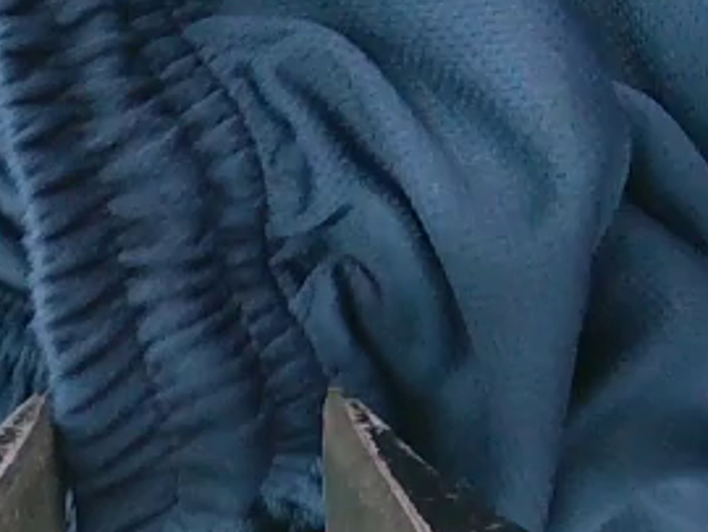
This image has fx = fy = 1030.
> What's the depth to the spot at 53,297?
I'd estimate 12.9cm.
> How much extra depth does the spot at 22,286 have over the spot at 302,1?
Roughly 3.1cm farther from the camera.
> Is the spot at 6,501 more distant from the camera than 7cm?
Yes
